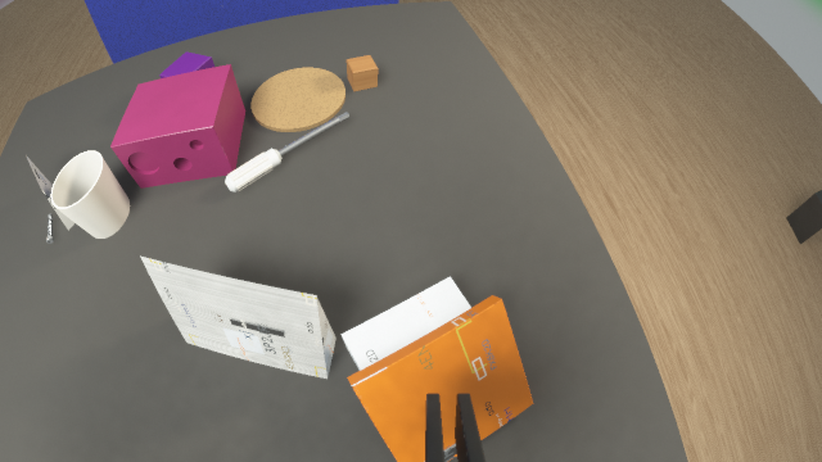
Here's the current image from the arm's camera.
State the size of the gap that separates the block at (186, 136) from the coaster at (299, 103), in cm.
0.6
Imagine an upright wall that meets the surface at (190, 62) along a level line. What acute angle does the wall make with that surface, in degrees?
90
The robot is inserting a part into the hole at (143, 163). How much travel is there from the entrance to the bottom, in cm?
0.3
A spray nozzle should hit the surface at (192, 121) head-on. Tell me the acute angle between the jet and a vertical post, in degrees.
0
